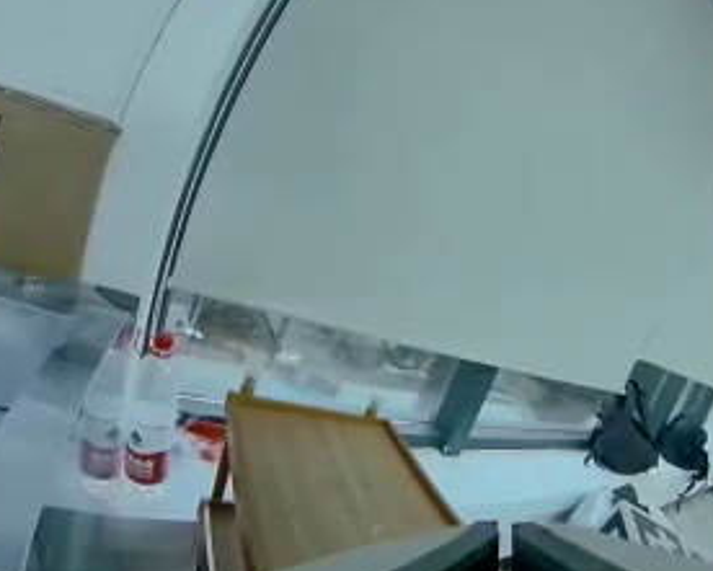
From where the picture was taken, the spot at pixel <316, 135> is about 81.7 centimetres away.
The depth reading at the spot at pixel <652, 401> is 183.3 centimetres.
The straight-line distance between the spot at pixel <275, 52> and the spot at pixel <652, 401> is 250.2 centimetres.
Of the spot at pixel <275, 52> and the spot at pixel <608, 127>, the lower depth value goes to the spot at pixel <275, 52>.
